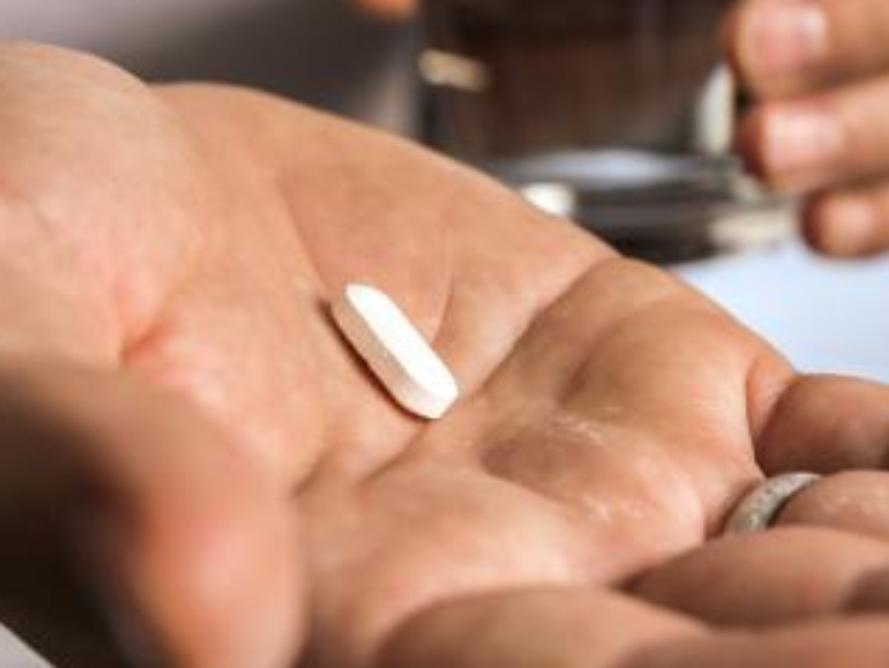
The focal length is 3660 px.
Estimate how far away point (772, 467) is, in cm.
40.1
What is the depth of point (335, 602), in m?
0.357
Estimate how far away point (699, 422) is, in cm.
40.2
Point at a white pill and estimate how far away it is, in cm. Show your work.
Location: (394, 349)
Opposite edges: (343, 290), (444, 411)
Size in the image = √((444 − 343)² + (411 − 290)²) = 158 px
Real size ≈ 1.8 cm
Distance = focal length × real size / size in the image = 3660 × 1.8 / 158 = 41.7 cm
